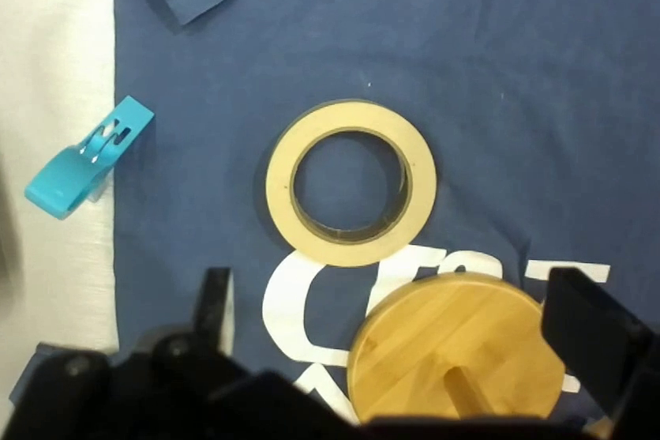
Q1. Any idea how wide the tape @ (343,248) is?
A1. Approximately 11.4 cm.

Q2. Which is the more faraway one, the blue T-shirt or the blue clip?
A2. The blue T-shirt.

